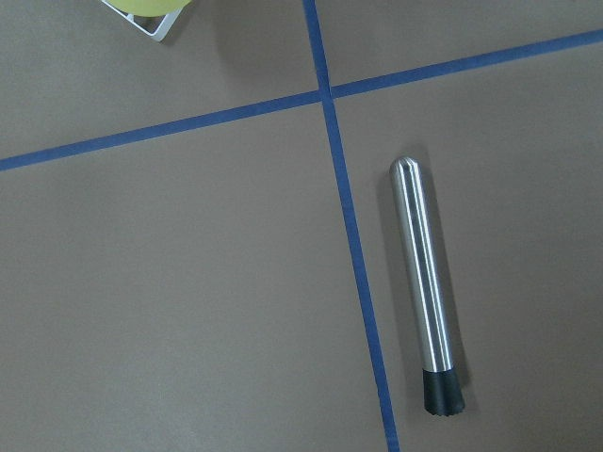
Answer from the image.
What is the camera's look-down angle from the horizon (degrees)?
85
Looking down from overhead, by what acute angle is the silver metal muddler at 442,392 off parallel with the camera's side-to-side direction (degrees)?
79
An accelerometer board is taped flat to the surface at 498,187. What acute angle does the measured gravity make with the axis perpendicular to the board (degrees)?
0
